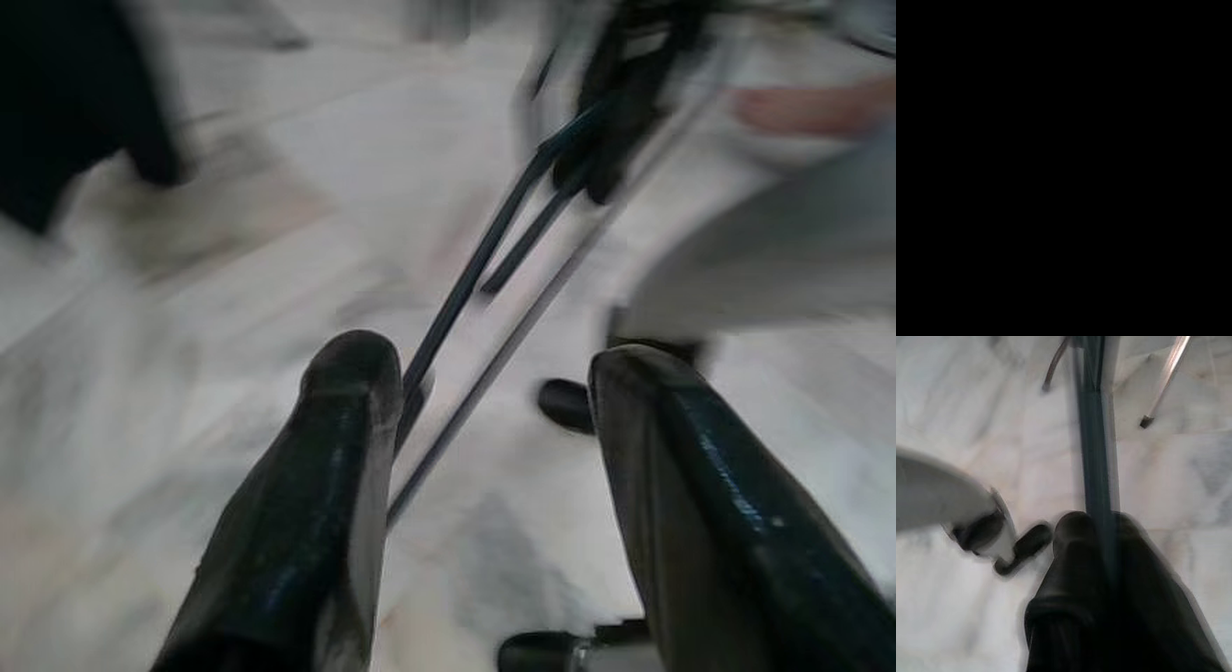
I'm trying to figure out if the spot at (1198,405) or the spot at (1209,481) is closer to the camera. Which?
The spot at (1209,481).
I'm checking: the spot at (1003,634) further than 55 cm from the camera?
Yep.
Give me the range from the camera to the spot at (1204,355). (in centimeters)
89.6 cm.
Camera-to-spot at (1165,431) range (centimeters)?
82.5 cm.
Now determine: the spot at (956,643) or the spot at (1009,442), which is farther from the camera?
The spot at (1009,442).
